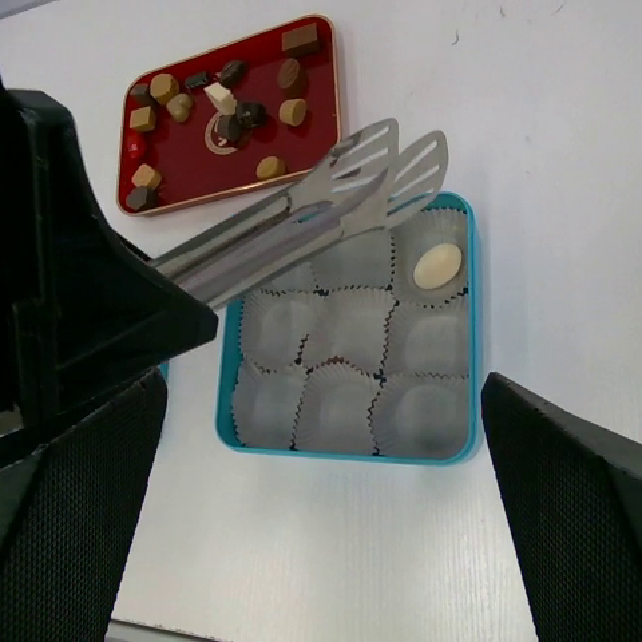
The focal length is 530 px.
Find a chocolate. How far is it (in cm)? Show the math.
Pixel: (292, 79)
Edges: (292, 58), (292, 98)
Size in the image = 98 − 58 = 40 px
Physical size ≈ 3.8 cm
Depth = focal length × physical size / size in the image = 530 × 3.8 / 40 = 50.4 cm
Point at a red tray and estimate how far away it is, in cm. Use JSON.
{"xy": [197, 174], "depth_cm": 51.4}
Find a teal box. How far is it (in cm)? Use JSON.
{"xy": [232, 357], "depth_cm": 40.3}
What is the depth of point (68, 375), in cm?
16.7
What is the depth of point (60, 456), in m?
0.093
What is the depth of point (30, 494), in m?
0.083
